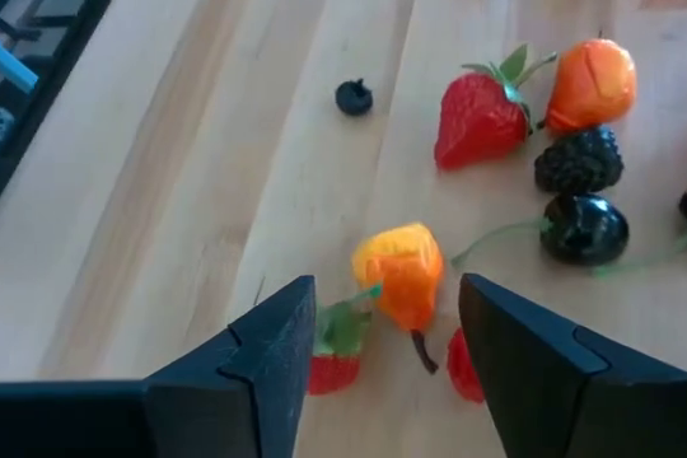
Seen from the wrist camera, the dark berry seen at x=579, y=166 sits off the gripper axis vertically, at 3 centimetres up.
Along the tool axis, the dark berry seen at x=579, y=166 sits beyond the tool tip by 4 centimetres.
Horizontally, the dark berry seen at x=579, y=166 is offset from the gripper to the right.
